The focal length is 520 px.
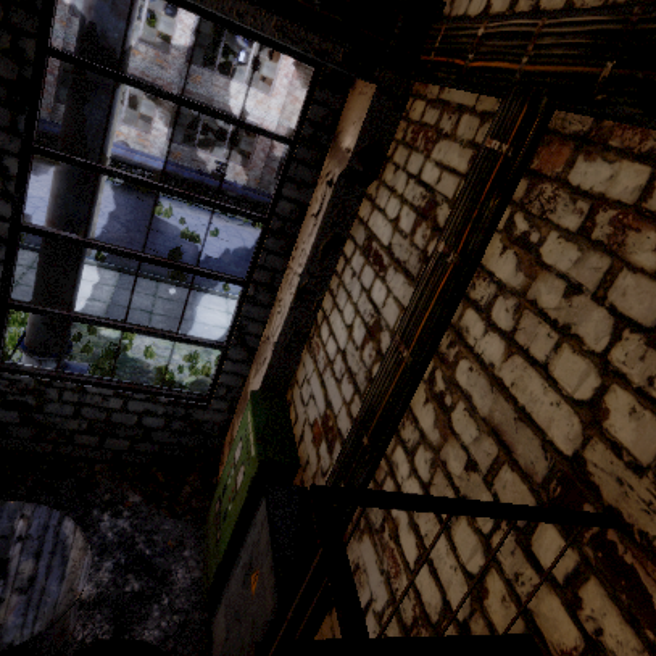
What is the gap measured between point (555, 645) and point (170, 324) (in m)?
12.4

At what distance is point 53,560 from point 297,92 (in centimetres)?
2322

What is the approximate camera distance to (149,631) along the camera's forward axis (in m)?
6.35

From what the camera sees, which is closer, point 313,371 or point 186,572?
point 313,371

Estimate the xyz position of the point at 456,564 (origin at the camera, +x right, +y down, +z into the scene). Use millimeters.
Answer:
(812, 1472, 3195)

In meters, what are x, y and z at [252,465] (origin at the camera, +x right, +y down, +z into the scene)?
(-0.85, 1.57, 6.09)

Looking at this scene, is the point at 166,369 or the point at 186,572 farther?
the point at 166,369

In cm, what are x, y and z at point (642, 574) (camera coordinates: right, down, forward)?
(132, 103, 208)

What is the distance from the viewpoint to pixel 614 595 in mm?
2176

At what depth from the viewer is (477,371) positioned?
3.40 m

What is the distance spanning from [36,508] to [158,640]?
2.16 m

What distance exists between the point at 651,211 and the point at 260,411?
5.12 m

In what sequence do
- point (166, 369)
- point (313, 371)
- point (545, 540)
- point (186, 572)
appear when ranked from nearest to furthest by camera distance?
point (545, 540) → point (313, 371) → point (186, 572) → point (166, 369)

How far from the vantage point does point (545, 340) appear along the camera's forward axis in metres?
2.87

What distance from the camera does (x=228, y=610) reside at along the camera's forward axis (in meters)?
5.79

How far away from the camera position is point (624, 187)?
2.57 metres

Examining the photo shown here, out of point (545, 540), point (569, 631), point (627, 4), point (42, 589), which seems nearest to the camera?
point (569, 631)

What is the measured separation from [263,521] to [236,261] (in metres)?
14.8

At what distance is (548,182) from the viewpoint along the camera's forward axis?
313 centimetres

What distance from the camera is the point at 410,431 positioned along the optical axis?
160 inches

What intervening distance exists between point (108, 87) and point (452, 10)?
174 inches

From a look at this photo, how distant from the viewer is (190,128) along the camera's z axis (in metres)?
33.6
